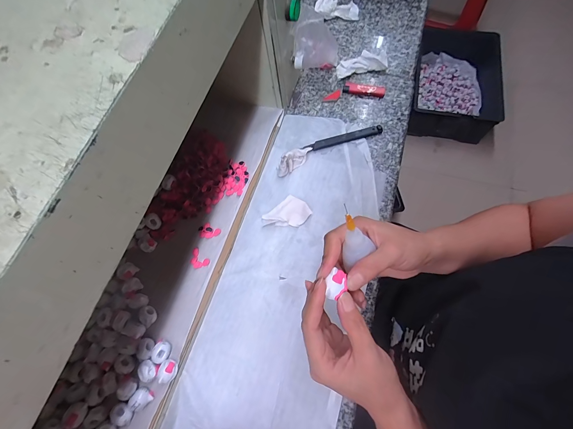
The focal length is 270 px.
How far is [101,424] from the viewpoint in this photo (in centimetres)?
32.3

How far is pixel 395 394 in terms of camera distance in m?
0.218

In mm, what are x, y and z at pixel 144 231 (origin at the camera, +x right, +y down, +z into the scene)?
(-219, 26, 411)

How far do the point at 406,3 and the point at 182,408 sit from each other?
90.4 centimetres

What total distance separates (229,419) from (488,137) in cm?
174.3

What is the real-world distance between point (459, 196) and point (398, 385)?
1.465 m

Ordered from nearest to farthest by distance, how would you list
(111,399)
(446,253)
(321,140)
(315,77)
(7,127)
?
(7,127) → (446,253) → (111,399) → (321,140) → (315,77)

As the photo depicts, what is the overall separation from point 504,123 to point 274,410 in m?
1.709

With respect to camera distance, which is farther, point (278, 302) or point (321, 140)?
point (321, 140)

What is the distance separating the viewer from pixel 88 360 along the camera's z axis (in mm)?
350

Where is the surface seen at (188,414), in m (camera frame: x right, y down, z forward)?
(-0.124, 0.254, 0.338)

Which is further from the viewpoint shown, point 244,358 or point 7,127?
point 244,358

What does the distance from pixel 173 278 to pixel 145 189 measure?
232 millimetres

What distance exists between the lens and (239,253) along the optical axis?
1.336 feet

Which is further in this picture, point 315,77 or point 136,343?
point 315,77

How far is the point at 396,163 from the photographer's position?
453mm

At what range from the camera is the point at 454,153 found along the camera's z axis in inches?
57.18

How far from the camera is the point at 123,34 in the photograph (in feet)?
0.587

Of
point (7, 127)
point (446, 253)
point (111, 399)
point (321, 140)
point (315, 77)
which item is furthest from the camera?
point (315, 77)

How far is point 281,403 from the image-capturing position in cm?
33.5

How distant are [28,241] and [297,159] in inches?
14.46

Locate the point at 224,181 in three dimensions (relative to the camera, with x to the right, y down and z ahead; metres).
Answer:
(-0.101, -0.053, 0.433)

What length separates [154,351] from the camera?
13.56 inches
